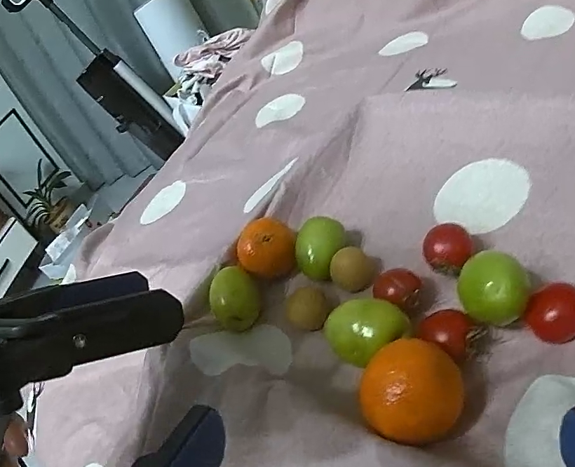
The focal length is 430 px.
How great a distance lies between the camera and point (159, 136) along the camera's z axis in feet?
5.04

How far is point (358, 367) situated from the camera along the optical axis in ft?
0.70

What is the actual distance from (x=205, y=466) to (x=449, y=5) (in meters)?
0.63

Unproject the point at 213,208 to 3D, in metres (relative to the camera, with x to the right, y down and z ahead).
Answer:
(-0.079, -0.027, 0.452)

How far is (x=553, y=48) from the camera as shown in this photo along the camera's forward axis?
37.2 cm

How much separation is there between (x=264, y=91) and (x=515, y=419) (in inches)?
23.14

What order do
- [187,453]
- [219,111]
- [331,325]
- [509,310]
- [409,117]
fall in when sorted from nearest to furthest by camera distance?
[187,453]
[509,310]
[331,325]
[409,117]
[219,111]

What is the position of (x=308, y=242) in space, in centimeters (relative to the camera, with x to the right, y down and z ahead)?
(1.4, 0.6, 28.7)

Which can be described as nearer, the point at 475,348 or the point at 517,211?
the point at 475,348

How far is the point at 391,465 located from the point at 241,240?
0.20 metres

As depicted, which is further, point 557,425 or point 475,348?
point 475,348

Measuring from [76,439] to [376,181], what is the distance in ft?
1.09

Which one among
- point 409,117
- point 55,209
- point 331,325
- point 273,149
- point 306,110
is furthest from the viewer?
point 55,209

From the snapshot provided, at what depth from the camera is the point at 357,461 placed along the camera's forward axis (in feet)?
0.52

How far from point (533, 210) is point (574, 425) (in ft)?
0.59

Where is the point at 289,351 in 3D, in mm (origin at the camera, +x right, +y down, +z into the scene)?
(0, 73, 262)

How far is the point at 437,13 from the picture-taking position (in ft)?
1.78

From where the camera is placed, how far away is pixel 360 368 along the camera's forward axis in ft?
0.74

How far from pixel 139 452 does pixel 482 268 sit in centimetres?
23.7

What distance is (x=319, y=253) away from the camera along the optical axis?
0.28m

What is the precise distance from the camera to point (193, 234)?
0.44 metres

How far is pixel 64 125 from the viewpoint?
2.10m
